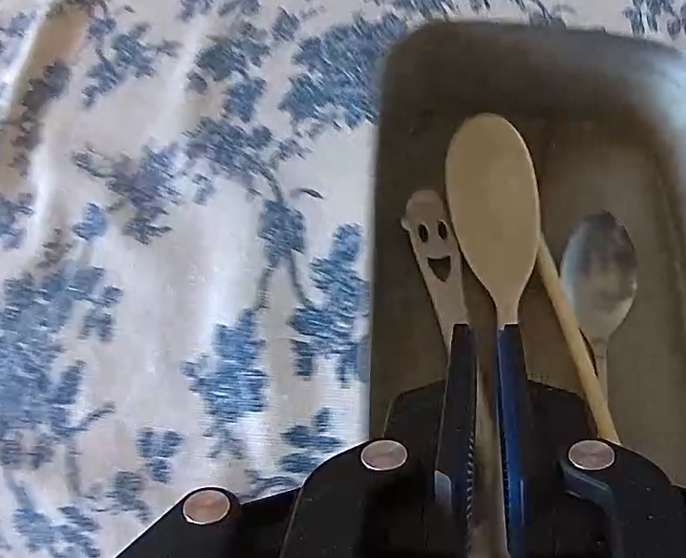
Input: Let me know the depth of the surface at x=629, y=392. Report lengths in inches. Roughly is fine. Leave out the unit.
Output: 7
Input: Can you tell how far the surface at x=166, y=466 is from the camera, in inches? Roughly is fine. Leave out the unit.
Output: 7
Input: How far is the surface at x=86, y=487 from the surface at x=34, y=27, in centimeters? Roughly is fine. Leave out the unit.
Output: 23
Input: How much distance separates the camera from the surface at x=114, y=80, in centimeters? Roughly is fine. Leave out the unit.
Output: 25
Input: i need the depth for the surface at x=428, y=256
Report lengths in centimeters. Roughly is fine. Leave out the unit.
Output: 20
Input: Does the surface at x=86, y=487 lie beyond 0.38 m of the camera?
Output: no
